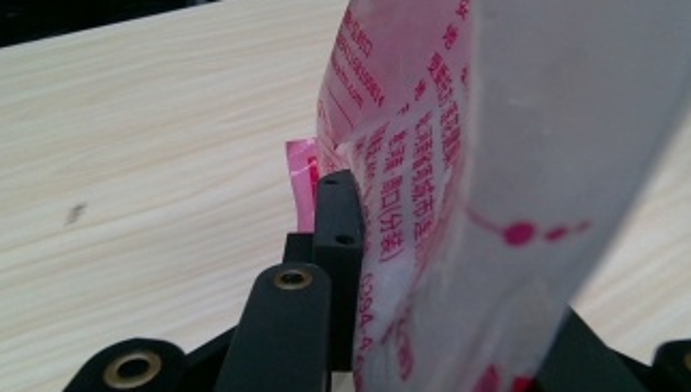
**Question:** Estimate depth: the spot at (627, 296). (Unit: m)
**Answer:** Around 0.207 m.

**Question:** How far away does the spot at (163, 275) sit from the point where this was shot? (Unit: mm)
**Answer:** Roughly 219 mm from the viewpoint.

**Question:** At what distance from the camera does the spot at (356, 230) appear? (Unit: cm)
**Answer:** Around 9.4 cm.

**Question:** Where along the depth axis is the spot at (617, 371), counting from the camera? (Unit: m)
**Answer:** 0.058 m.

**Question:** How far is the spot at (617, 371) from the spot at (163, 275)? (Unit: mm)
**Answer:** Best guess: 201 mm.

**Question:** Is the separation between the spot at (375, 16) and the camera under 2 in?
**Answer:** No

